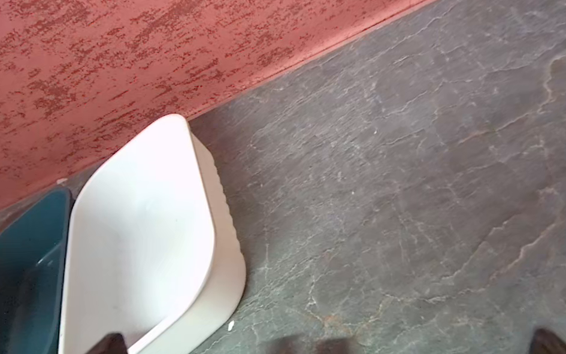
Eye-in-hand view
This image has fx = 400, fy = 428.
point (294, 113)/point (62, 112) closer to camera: Point (294, 113).
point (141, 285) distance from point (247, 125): 19.9 centimetres.
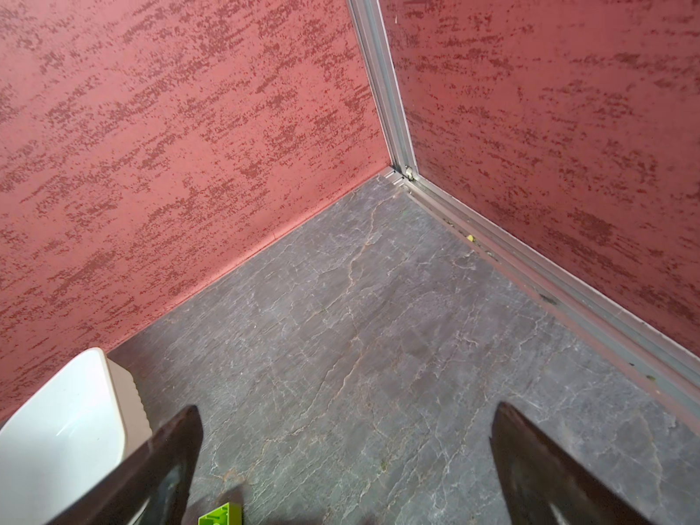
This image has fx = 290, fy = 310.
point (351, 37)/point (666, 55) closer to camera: Point (666, 55).
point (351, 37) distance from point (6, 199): 50.3 centimetres.
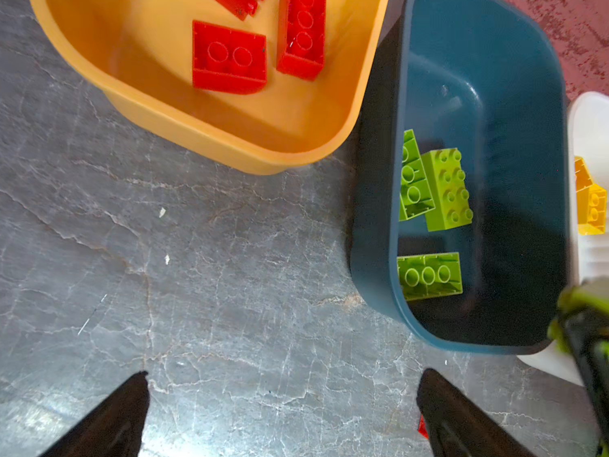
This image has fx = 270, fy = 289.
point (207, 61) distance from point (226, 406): 21.3 centimetres.
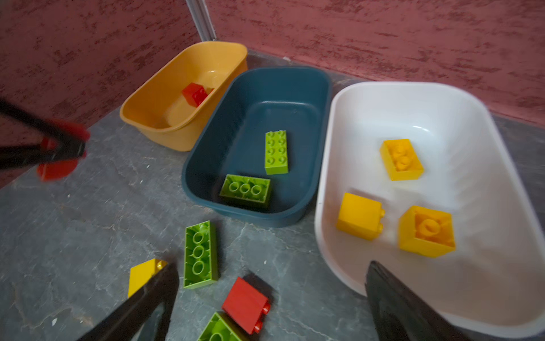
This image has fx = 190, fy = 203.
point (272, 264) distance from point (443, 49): 38.4 centimetres.
